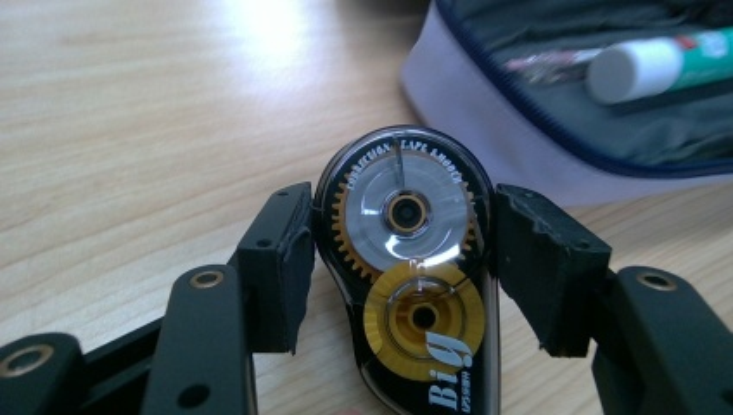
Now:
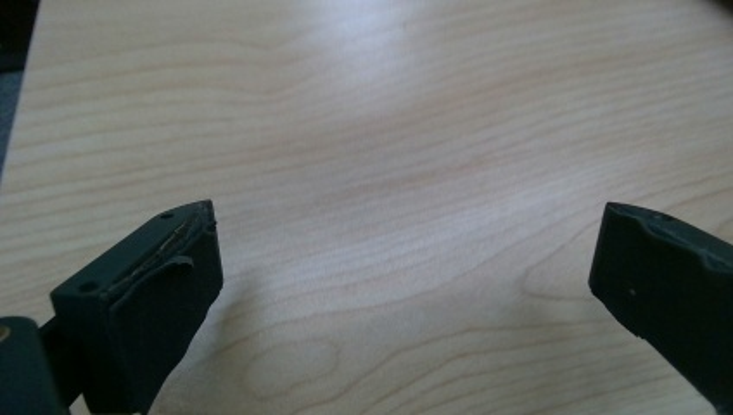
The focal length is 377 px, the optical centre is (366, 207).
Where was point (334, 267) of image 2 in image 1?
out of view
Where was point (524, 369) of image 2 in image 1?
out of view
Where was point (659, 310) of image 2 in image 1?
on the gripper
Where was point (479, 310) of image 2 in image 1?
out of view
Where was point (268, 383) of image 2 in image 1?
out of view
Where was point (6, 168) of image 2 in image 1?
out of view
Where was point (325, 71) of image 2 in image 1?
out of view
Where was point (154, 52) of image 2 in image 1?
out of view
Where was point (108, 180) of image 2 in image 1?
out of view
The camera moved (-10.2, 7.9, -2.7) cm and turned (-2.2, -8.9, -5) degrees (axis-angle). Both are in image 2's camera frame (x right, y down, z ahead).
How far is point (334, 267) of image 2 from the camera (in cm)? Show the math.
Match in image 1: out of view, so can't triangulate
Depth ≈ 11.0 cm
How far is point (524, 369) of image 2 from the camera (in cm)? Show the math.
Match in image 1: out of view, so can't triangulate
Depth ≈ 9.9 cm
